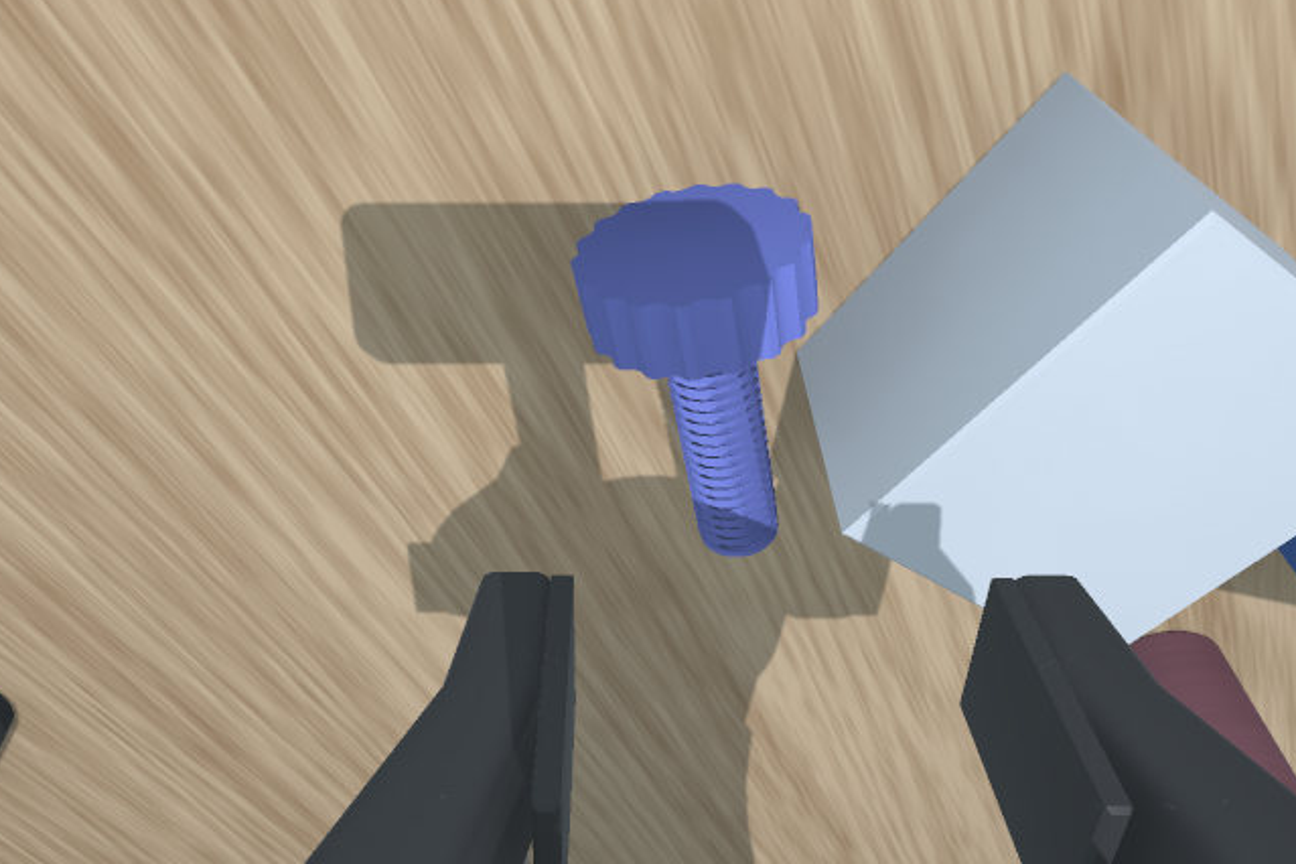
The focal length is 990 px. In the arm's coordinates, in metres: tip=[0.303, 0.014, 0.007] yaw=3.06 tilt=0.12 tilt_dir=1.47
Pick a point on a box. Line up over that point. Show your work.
Box: pixel (1100, 380)
Where the gripper would land: (726, 328)
Error right in the picture ~ 0.047 m
Error up in the picture ~ 0.011 m (measured in the arm's xy plane; from this camera angle, the point appears below the landing spot)
Picture right, in the arm's axes = (cos(yaw), sin(yaw)) = (cos(3.06), sin(3.06)) = (-0.997, 0.082)
Picture up, in the arm's axes = (-sin(yaw), cos(yaw)) = (-0.082, -0.997)
Move = error right * picture right + error up * picture up = 0.047 * (-0.997, 0.082) + 0.011 * (-0.082, -0.997) = (-0.048, -0.007) m
Target = tip + move = (0.303, 0.014) + (-0.048, -0.007) = (0.255, 0.007) m
Length of the move = sqrt((-0.048)**2 + (-0.007)**2) = 0.049 m
Lined up to begin with (within 0.02 m)? 0.049 >= 0.02, so no
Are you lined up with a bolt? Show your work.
Bolt: pixel (700, 317)
Where the gripper would land: (726, 328)
Error right in the picture ~ -0.006 m
Error up in the picture ~ 0.012 m
Picture right, in the arm's axes = (cos(yaw), sin(yaw)) = (cos(3.06), sin(3.06)) = (-0.997, 0.082)
Picture up, in the arm's axes = (-sin(yaw), cos(yaw)) = (-0.082, -0.997)
Move = error right * picture right + error up * picture up = -0.006 * (-0.997, 0.082) + 0.012 * (-0.082, -0.997) = (0.005, -0.012) m
Target = tip + move = (0.303, 0.014) + (0.005, -0.012) = (0.308, 0.002) m
Length of the move = sqrt(0.005**2 + (-0.012)**2) = 0.013 m
Lined up (within 0.02 m)? 0.013 < 0.02, so yes
